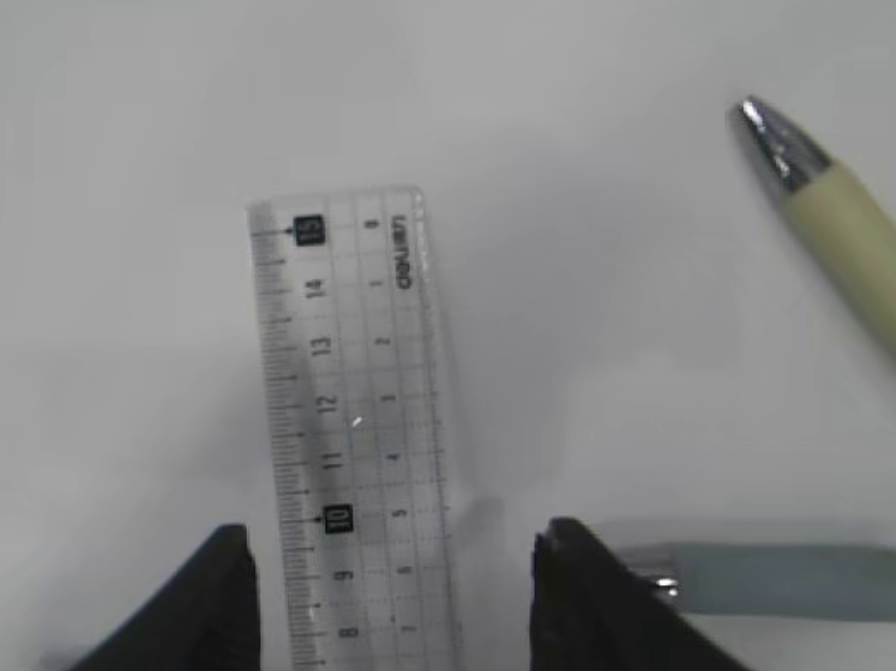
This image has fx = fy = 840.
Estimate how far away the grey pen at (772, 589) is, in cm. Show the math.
True size ~ 1.2 cm
Edges: (772, 616), (773, 545)
Apparent size = sqrt((773 - 772)**2 + (616 - 545)**2) = 71 px
Distance from the camera = focal length * true size / apparent size = 840 * 1.2 / 71 = 14.2 cm
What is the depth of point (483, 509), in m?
0.151
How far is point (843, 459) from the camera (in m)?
0.146
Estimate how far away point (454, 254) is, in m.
0.145
